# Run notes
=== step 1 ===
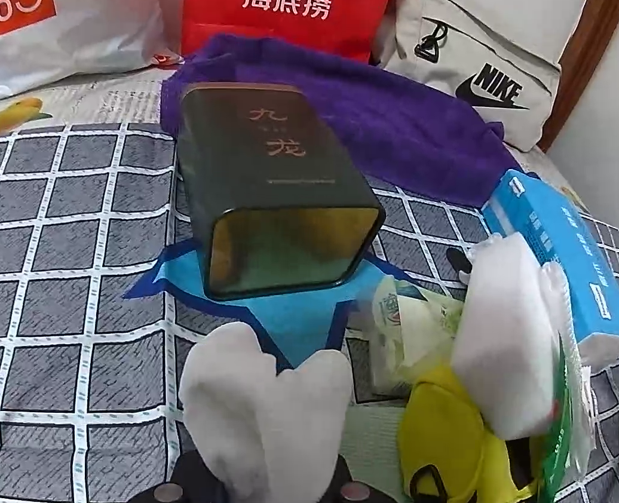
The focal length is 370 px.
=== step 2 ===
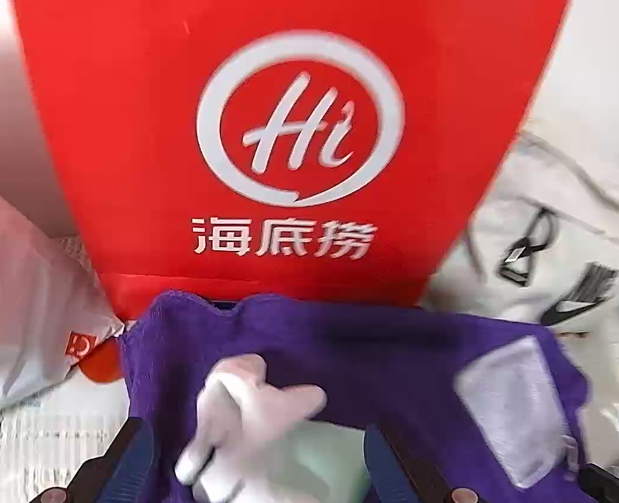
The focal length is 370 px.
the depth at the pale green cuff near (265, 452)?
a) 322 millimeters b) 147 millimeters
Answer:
b
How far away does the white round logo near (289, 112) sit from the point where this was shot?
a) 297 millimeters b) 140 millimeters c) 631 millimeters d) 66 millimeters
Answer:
b
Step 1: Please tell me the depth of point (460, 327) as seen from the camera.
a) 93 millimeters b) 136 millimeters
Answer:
b
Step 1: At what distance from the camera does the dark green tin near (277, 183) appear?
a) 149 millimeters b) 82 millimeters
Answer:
a
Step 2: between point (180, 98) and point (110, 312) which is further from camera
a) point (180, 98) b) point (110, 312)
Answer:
b
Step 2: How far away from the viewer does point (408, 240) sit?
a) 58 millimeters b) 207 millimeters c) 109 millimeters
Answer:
b
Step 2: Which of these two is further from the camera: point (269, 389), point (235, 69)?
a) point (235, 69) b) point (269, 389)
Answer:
b
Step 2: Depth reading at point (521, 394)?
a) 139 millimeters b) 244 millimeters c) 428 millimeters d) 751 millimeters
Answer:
b
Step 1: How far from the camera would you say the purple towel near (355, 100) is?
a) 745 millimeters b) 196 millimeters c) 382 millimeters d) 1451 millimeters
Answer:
c
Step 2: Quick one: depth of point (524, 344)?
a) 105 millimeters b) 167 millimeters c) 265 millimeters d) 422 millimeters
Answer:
c
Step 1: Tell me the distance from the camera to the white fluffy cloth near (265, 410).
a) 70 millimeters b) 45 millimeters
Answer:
a
